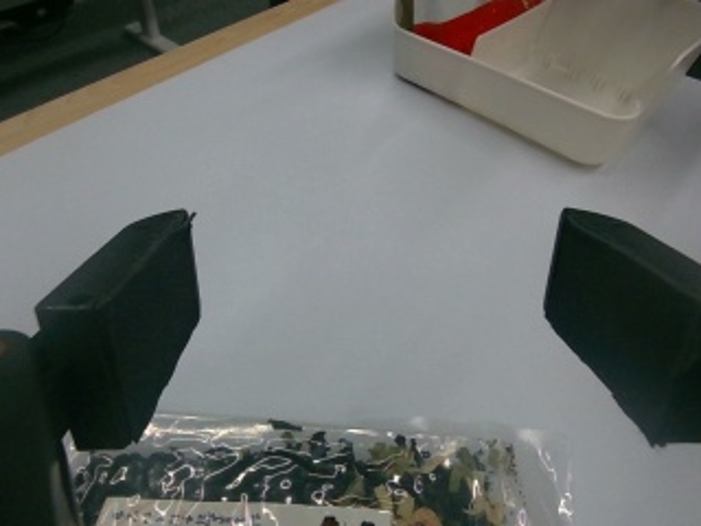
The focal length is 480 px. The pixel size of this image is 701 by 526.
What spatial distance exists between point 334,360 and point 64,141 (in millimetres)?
284

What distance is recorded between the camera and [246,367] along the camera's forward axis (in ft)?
0.839

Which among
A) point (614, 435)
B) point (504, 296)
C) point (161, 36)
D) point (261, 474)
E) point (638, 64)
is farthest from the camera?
point (161, 36)

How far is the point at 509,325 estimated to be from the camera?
0.927ft

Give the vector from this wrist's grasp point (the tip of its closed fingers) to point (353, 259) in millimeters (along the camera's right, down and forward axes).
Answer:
(-1, 2, 202)

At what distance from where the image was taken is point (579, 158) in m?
0.377

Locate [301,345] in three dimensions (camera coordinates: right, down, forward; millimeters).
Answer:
(-28, 46, 267)

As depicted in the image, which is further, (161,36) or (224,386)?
(161,36)

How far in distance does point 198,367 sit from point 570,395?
0.201 m

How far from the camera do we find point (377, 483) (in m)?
0.206

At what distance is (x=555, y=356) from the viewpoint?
272 mm

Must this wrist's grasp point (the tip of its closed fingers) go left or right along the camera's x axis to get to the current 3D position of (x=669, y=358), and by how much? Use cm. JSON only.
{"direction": "right", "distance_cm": 4.7}

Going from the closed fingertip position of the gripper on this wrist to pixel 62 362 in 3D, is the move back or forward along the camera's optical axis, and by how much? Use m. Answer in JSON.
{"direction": "back", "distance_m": 0.039}

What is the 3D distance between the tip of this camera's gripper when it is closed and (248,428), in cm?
15.2

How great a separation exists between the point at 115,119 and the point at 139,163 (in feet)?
0.212

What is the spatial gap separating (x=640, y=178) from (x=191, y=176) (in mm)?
352

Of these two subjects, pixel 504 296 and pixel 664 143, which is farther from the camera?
pixel 664 143

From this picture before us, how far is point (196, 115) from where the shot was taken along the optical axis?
40.3cm

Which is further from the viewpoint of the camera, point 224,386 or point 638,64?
point 638,64

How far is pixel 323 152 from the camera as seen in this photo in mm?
380

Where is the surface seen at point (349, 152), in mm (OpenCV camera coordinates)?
(-1, -89, 382)

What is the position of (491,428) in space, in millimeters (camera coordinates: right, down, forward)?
(71, 84, 241)

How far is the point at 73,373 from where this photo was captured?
70mm

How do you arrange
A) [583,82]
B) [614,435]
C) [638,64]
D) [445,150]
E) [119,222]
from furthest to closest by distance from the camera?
[583,82]
[638,64]
[445,150]
[119,222]
[614,435]

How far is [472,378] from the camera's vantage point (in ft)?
0.850

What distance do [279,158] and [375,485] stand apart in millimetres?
252

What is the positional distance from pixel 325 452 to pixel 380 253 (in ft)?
0.458
